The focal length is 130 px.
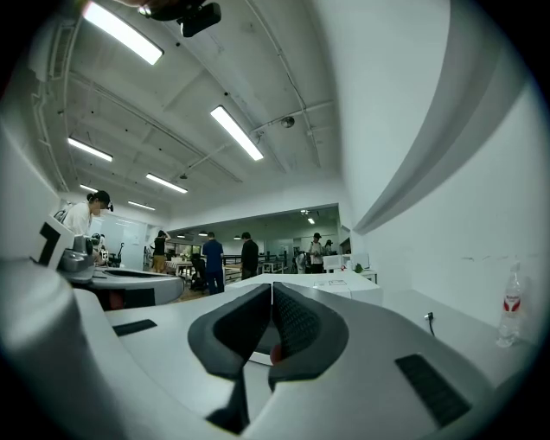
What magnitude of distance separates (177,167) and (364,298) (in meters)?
4.537

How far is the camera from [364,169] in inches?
42.45

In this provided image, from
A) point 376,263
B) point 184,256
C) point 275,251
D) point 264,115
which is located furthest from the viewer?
point 275,251

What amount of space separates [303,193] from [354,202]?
1289 millimetres

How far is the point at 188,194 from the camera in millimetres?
4882

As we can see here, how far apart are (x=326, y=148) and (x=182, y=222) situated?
5.613 m

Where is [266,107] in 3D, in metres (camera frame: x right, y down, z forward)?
(-0.129, -1.741, 1.654)

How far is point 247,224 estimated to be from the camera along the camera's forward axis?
552.9 centimetres

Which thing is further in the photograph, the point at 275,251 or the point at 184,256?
the point at 275,251

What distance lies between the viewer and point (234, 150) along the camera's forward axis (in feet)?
8.562

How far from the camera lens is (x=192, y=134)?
206.9 cm

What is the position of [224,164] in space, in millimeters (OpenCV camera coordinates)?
(-1278, -1397, 3039)

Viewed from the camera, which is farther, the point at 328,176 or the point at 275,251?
the point at 275,251

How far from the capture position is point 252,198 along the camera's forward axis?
137.72 inches

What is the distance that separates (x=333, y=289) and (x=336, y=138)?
2543 mm

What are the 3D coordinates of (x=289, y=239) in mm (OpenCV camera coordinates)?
(533, 745, 4836)

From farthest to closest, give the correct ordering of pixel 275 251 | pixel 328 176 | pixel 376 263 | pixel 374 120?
pixel 275 251
pixel 328 176
pixel 376 263
pixel 374 120

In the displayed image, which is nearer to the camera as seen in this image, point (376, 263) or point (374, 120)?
point (374, 120)

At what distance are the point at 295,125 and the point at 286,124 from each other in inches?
19.12

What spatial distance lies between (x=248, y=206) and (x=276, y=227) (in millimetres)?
1872

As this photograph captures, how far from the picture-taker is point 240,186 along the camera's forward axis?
3763mm

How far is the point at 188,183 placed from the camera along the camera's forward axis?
3937 millimetres

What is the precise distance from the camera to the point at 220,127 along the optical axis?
2016 mm
